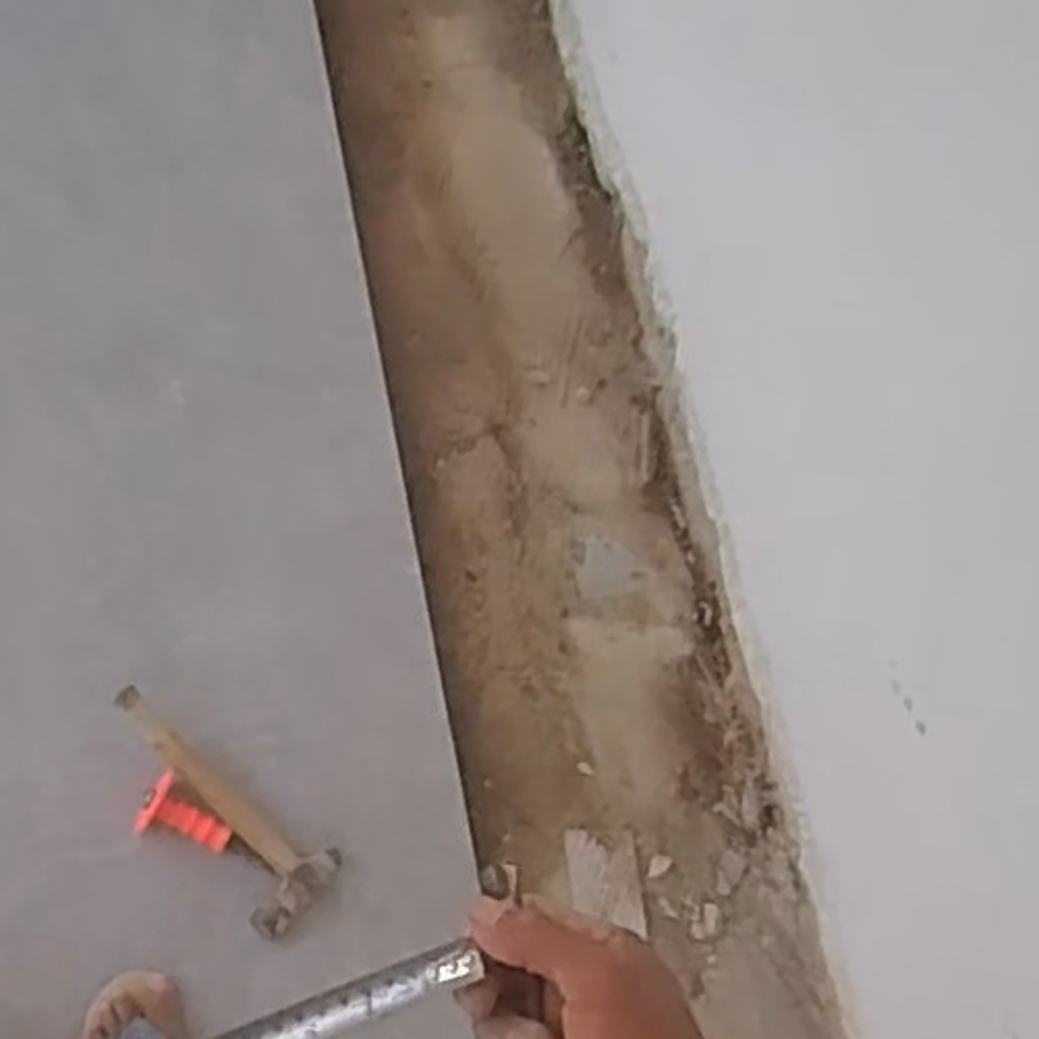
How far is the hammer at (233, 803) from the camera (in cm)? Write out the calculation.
Edges: (113, 699), (333, 879)
Real size across the view ≈ 30.7 cm
Size in the image = sqrt((333 - 113)^2 + (879 - 699)^2) = 284 px
Focal length ≈ 1300 px
Distance = focal length * real size / size in the image = 1300 * 30.7 / 284 = 140.5 cm
